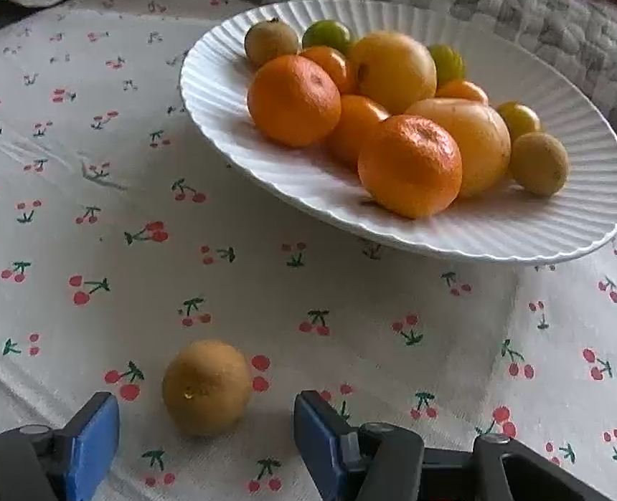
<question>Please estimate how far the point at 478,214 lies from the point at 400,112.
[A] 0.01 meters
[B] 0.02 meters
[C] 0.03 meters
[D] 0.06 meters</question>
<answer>[D]</answer>
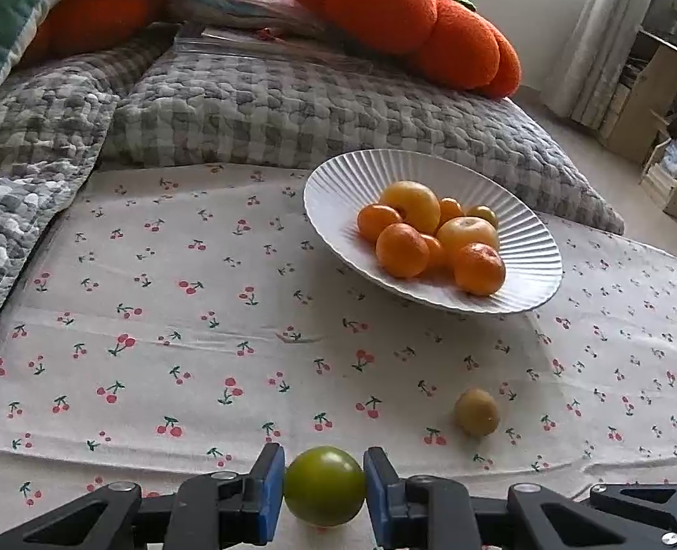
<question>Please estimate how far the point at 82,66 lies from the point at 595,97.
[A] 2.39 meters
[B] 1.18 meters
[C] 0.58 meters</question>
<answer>[A]</answer>
